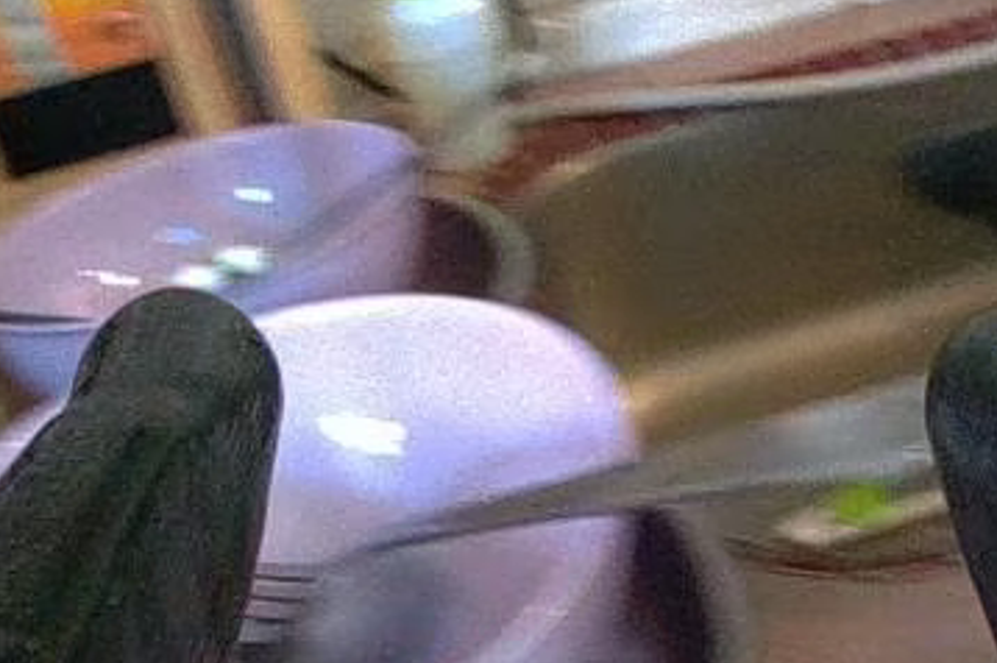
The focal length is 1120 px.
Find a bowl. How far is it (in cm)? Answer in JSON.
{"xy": [168, 218], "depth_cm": 39.8}
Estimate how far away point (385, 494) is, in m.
0.256
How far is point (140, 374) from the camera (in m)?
0.085
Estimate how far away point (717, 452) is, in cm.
17.3
